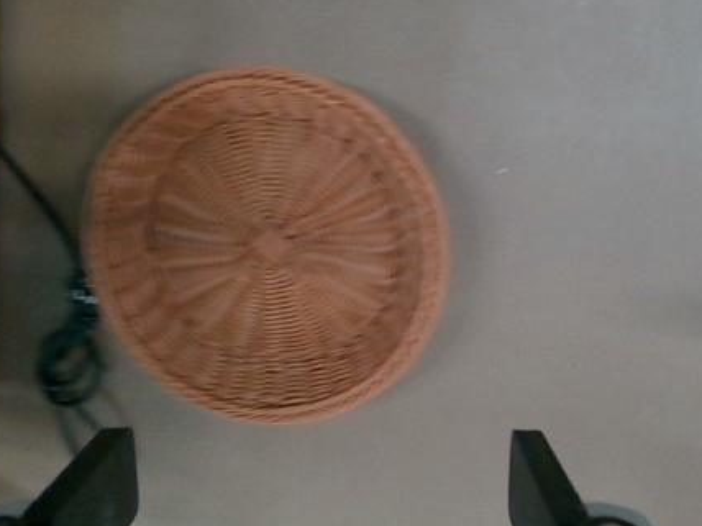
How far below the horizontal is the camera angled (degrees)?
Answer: 72
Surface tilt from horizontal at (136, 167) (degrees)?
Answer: 60
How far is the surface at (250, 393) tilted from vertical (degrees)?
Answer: 33
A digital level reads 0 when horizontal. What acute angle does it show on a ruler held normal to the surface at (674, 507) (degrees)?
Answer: 90
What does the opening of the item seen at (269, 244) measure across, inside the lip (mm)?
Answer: 274
